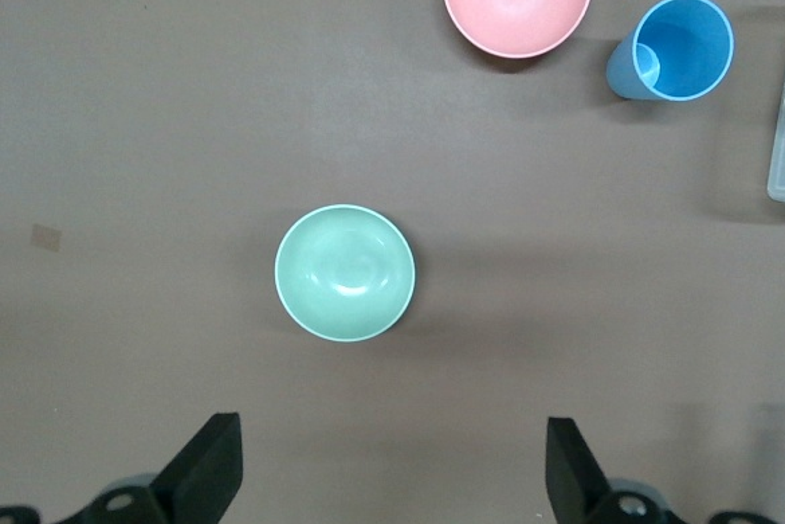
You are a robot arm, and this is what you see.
Check whether the green bowl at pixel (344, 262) lies right of the TCP. Yes or no?
No
How far off is the green bowl from whoever took this picture?
Around 54.6 centimeters
